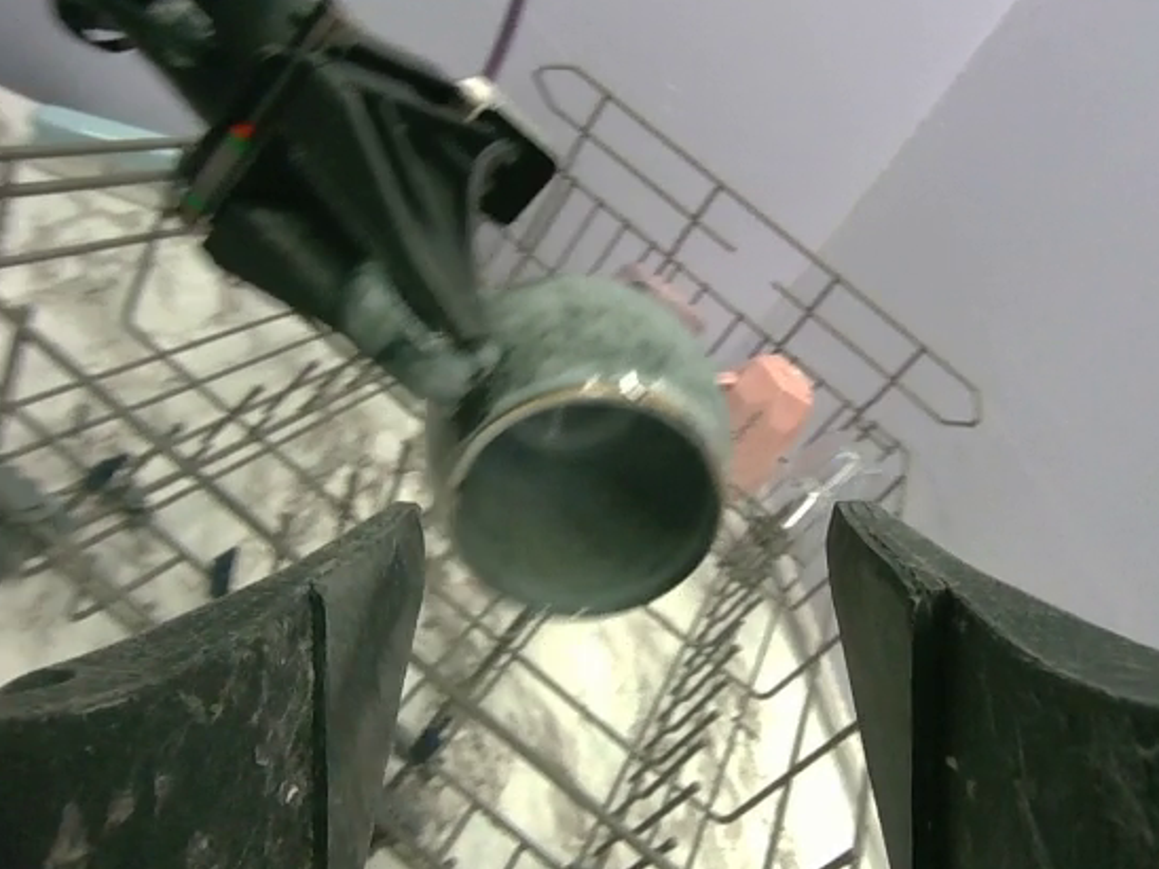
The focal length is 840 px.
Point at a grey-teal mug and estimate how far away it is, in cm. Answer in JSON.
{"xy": [580, 470], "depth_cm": 27.0}
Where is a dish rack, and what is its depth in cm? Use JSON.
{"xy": [658, 757], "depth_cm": 52.1}
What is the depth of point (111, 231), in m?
0.567
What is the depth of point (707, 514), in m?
0.248
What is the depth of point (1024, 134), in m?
0.728
